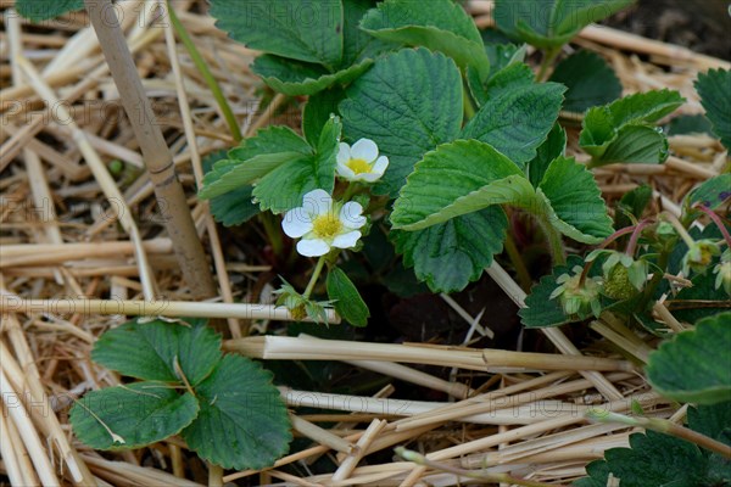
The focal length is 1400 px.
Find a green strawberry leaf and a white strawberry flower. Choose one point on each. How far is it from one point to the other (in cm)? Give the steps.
Green strawberry leaf: at (498, 184), depth ≈ 42.5 cm
White strawberry flower: at (323, 224), depth ≈ 46.4 cm
Gap in the image plane ≈ 5.6 cm
Depth gap = 46.4 − 42.5 = 3.9 cm
Straight-line distance = √(gap in the image plane² + depth gap²) = √(5.6² + 3.9²) = 6.8 cm
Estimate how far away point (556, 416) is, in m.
0.477
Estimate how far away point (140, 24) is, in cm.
64.3
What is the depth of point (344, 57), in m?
0.526
